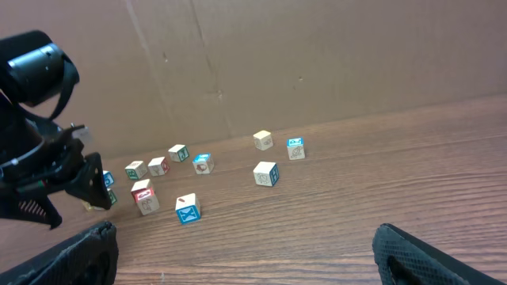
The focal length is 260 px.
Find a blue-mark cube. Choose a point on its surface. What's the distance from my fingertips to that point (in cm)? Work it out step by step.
Where the fingertips would meet: at (250, 235), depth ≈ 9.5 cm
Blue-mark cube: at (187, 202), depth ≈ 39.8 cm
Forward = object depth - fingertip depth = 39.8 - 9.5 = 30.3 cm
Right of the fingertips ≈ -9.9 cm
Down from the fingertips ≈ 5.9 cm
Straight-line distance = √(forward² + right² + down²) = √(30.3² + (-9.9)² + 5.9²) = 32.4 cm
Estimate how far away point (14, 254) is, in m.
0.431
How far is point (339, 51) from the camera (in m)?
0.538
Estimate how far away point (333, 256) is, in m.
0.289
